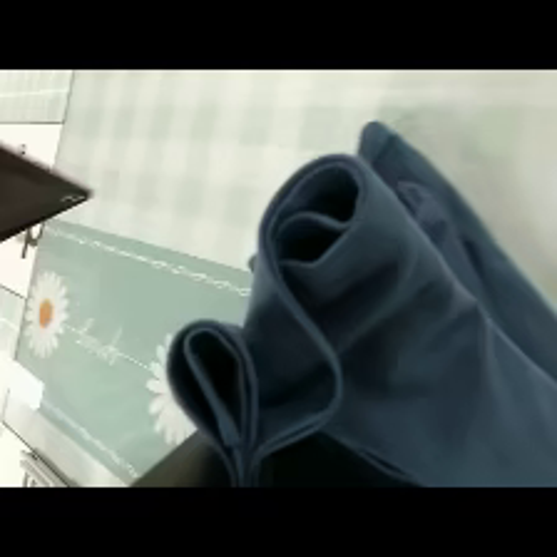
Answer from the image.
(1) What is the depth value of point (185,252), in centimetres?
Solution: 60.9 cm
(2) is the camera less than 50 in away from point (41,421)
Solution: Yep
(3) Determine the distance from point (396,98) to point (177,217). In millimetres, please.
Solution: 265 mm
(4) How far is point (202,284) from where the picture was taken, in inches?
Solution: 23.0 in
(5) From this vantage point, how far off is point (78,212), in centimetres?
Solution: 77.0 cm
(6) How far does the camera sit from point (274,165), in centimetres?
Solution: 53.5 cm
